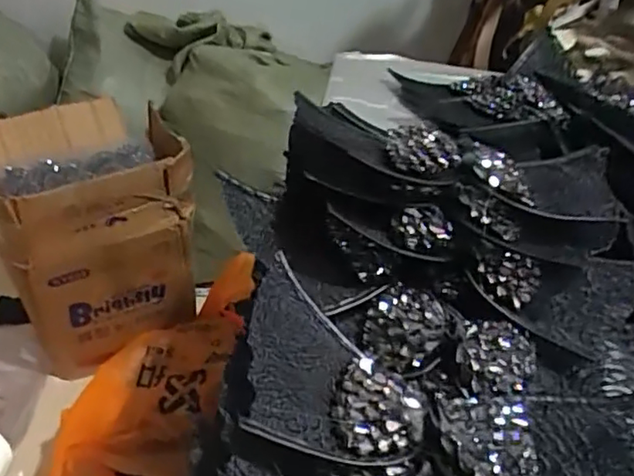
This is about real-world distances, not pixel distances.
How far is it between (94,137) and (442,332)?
3.310 ft

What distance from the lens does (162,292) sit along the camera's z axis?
1.14 m

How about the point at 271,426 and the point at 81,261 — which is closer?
the point at 271,426

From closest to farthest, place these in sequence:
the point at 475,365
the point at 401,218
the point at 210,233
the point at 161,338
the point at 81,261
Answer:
1. the point at 475,365
2. the point at 401,218
3. the point at 81,261
4. the point at 161,338
5. the point at 210,233

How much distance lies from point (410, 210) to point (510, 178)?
0.196ft

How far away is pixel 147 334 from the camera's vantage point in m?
1.12

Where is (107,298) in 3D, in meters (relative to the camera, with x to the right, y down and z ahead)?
(-0.380, 0.110, 1.075)

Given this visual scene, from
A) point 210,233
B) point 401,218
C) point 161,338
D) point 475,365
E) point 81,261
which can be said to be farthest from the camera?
point 210,233

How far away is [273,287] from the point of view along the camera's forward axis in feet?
1.03

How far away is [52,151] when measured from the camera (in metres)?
1.08

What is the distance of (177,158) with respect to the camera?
1.00m

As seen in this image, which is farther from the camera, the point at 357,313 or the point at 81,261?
the point at 81,261

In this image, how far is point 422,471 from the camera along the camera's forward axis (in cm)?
27.1

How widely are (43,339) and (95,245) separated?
0.778ft

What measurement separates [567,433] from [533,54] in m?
0.50

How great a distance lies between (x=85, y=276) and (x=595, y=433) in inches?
35.57

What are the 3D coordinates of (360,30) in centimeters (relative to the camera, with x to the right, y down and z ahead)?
(10.7, -51.8, 151.7)

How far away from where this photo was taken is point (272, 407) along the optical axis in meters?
0.27

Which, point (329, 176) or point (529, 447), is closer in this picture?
point (529, 447)

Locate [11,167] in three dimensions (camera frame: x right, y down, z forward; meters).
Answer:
(-0.526, -0.122, 1.009)

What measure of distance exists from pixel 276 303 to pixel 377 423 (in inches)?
3.05

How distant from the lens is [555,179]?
0.40 m

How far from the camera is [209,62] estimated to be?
4.307 ft
